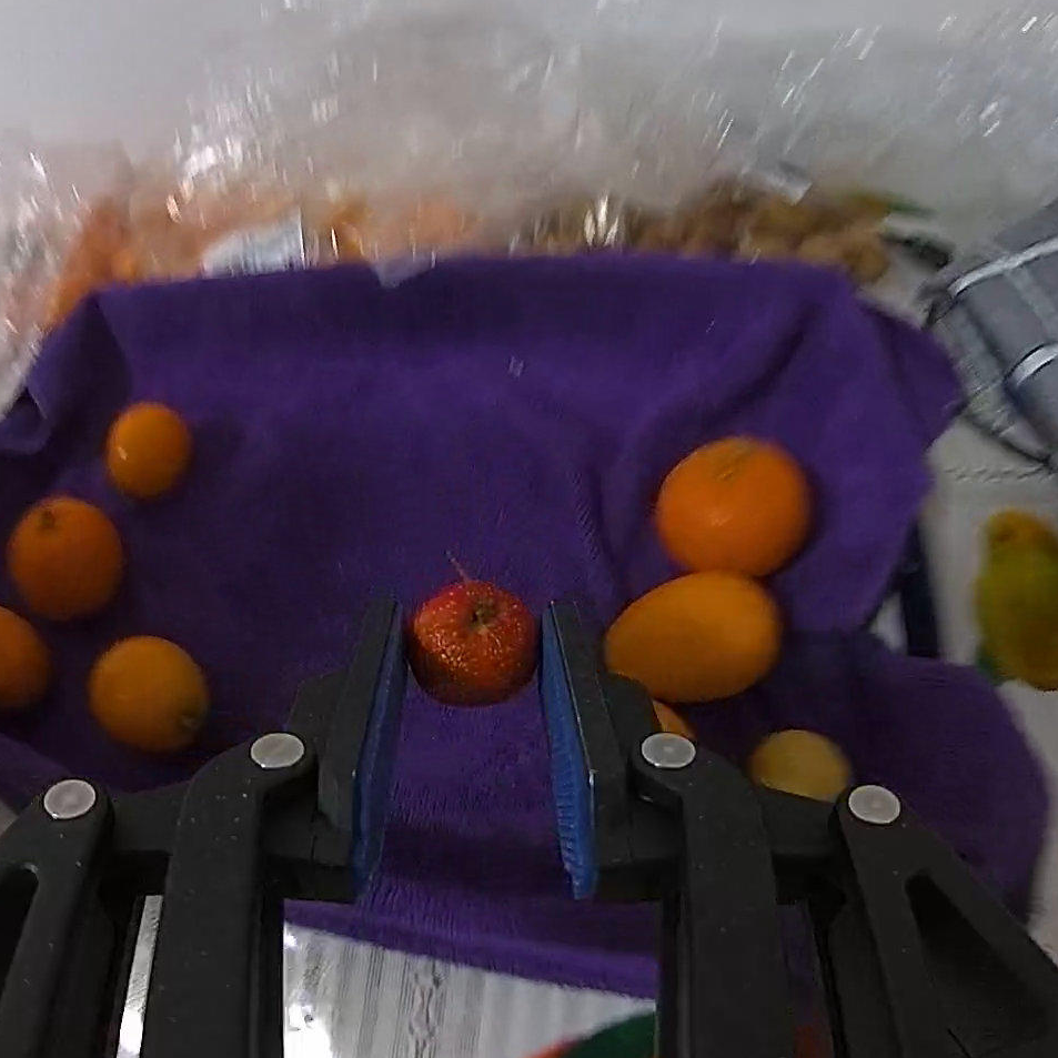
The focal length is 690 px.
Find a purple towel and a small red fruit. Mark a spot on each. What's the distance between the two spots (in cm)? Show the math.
Purple towel: pixel (459, 404), depth: about 24.0 cm
Small red fruit: pixel (472, 651), depth: about 10.8 cm
Difference across the image: about 4.9 cm
Depth difference = 24.0 - 10.8 = 13.2 cm
Distance = sqrt(difference across the image^2 + depth difference^2) = sqrt(4.9^2 + 13.2^2) = 14.1 cm
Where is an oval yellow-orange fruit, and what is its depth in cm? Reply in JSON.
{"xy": [694, 637], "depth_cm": 14.5}
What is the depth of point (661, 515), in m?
0.177
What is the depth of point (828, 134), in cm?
18.8
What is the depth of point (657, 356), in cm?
22.5
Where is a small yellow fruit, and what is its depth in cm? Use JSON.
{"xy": [799, 765], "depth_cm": 12.4}
